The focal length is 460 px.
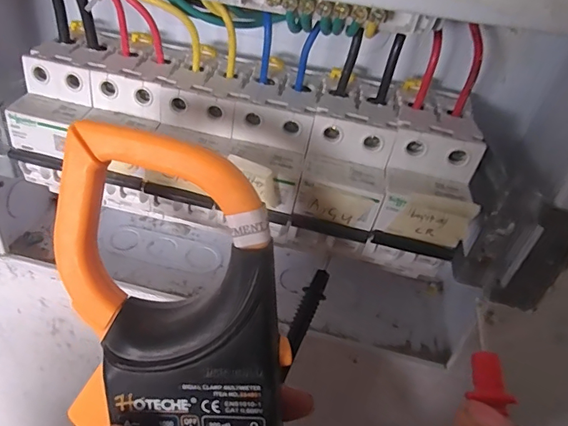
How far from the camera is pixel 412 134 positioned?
0.205 m

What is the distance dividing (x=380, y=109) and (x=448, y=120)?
3.0 centimetres

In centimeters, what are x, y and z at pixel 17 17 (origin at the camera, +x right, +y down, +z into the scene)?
(-15.4, -11.3, 24.3)

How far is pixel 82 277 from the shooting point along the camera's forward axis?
16.8 centimetres

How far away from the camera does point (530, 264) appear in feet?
0.699

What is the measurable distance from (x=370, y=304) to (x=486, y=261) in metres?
0.091

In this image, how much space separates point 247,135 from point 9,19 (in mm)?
157

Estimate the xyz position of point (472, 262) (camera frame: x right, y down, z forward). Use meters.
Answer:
(0.086, 0.023, 0.228)

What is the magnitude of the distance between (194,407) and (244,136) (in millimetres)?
118

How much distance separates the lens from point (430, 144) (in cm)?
20.6

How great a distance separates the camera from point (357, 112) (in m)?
0.211

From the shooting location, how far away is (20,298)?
0.990 ft

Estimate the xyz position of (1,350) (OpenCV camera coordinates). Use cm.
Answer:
(-23.5, 11.4, 35.4)

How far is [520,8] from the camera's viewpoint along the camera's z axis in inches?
6.06

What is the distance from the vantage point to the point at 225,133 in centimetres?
21.5

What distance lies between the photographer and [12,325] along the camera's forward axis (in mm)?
326
